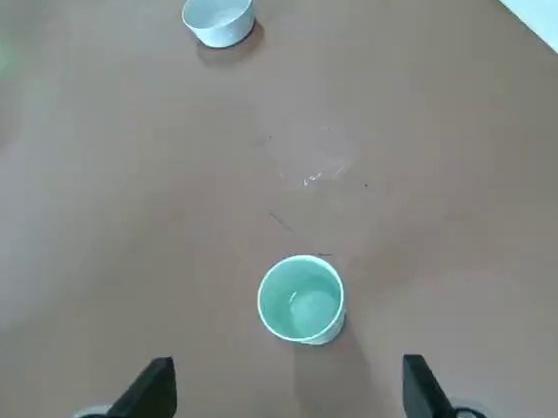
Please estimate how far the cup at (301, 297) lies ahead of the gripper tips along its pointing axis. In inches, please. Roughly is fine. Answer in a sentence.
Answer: Depth-wise, along the approach, the cup at (301, 297) lies in front of the fingers by 10 inches.
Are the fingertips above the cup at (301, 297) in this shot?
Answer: No.
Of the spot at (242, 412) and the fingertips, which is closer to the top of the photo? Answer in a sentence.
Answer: The fingertips are nearer the top of the photo than the spot at (242, 412).
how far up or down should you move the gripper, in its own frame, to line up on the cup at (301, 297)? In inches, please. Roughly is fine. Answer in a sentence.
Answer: The TCP, moving up or down in the end effector's frame to center on the cup at (301, 297), needs to go 2 inches down.
